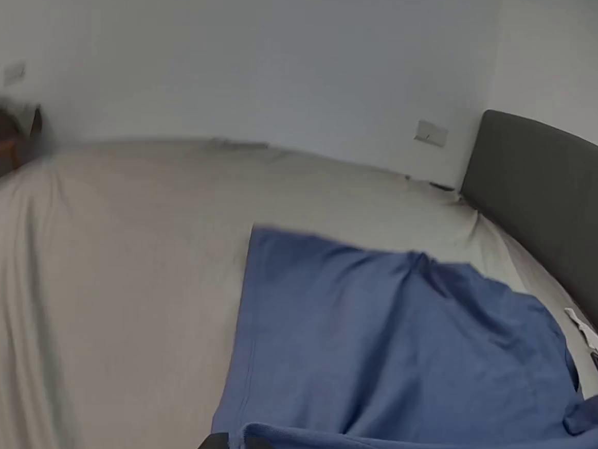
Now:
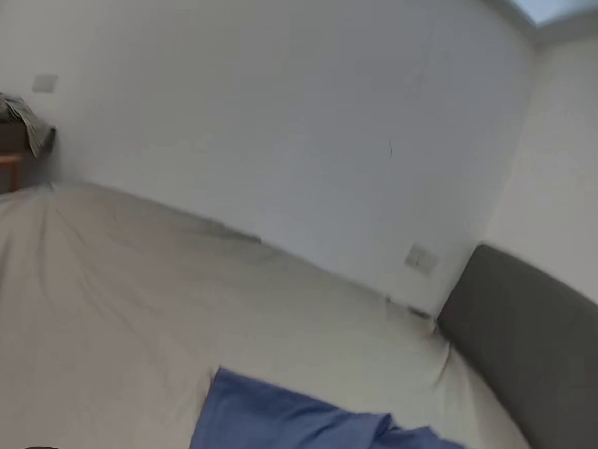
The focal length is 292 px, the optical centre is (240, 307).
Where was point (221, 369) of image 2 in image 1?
[256, 226]
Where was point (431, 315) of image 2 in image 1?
[454, 188]
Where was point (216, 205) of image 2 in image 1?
[215, 123]
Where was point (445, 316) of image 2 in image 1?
[468, 186]
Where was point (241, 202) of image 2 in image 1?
[238, 113]
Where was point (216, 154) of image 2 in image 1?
[201, 76]
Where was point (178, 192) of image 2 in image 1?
[175, 122]
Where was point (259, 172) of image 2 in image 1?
[248, 81]
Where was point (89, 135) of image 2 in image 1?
[72, 100]
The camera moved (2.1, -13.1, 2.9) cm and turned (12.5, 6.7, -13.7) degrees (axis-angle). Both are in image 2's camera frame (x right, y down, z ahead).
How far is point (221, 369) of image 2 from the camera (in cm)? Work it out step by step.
Match in image 1: (256, 226)
Lens distortion: small
Corrected for the turn = (256, 226) rotated by (-12.5, -6.7, 13.7) degrees = (233, 293)
Parallax in y = 293 - 369 = -76 px
Pixels from centre = 293 - 307 = -14 px
Depth = (focal length · move down - pixels from centre · move ahead) / parallax = (292 · (-13.1) - (-14) · 2.9) / (-76) = (-3825.2 - (-40.6)) / (-76) = -3784.6 / (-76) = 49.8 cm
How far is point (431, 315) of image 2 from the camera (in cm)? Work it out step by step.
Match in image 1: (454, 188)
Lens distortion: too large to triangulate
Estimated depth ≈ 136.4 cm
